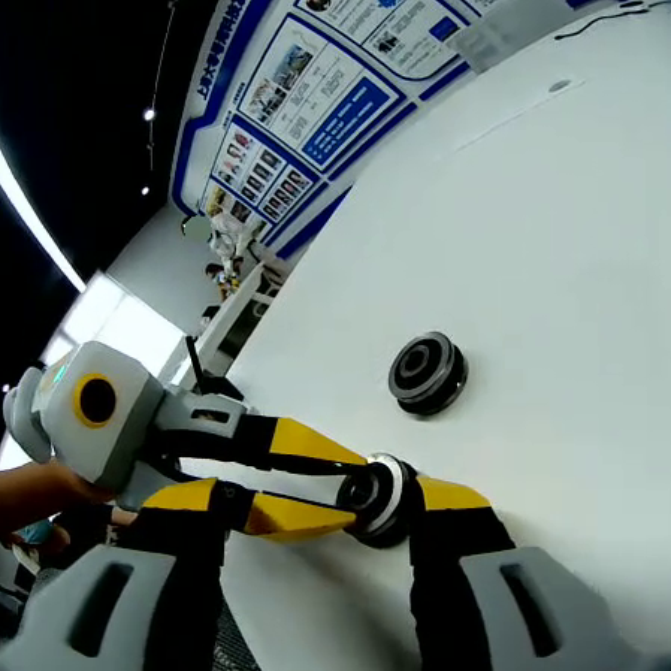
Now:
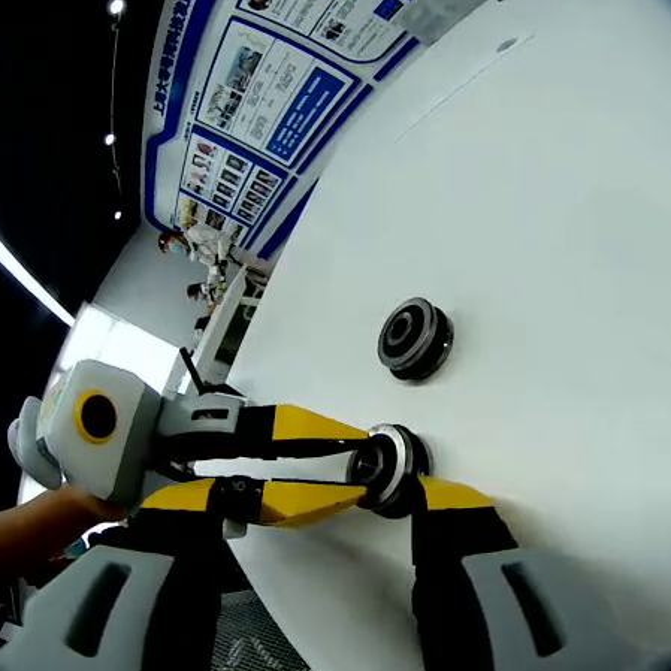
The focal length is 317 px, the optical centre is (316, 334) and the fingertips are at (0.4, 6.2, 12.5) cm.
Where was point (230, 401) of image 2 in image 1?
[233, 405]
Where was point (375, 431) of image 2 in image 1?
[374, 458]
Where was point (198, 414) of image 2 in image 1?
[198, 413]
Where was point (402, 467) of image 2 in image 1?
[397, 500]
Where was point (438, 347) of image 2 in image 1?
[451, 386]
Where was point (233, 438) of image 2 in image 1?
[230, 443]
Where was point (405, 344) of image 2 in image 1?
[418, 378]
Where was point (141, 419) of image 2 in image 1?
[139, 409]
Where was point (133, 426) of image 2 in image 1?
[131, 415]
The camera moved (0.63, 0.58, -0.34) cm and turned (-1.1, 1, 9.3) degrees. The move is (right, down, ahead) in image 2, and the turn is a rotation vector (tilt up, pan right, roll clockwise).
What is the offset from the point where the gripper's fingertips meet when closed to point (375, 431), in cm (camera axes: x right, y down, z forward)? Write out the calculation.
Match in image 1: (374, 458)
Lens distortion: too large to triangulate
Depth by eye ≈ 14.4 cm
Right of the camera ≈ 2.8 cm
Down from the camera ≈ 4.6 cm
Offset = (right, down, depth) - fingertips = (2.8, 4.6, 14.4) - (0.4, 6.2, 12.5) = (2.4, -1.6, 1.9) cm
Between the fingers? no
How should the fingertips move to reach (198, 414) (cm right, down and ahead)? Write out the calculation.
Match in image 1: (198, 413)
Lens distortion: small
Without the rotation = (198, 413) rotated by (1.1, -1, -9.3) degrees = (206, 426)
Parallax in y = 426 - 414 = 12 px
Pixels from centre = 426 - 334 = 92 px
Depth = (focal length · move down - pixels from centre · move ahead) / parallax = (317 · 0.58 - 92 · (-0.34)) / 12 = (183.86 - (-31.28)) / 12 = 215.14 / 12 = 17.9 cm
Right of the camera ≈ -7.2 cm
Down from the camera ≈ 4.9 cm
Offset = (right, down, depth) - fingertips = (-7.2, 4.9, 17.9) - (0.4, 6.2, 12.5) = (-7.6, -1.3, 5.4) cm
Between the fingers? no
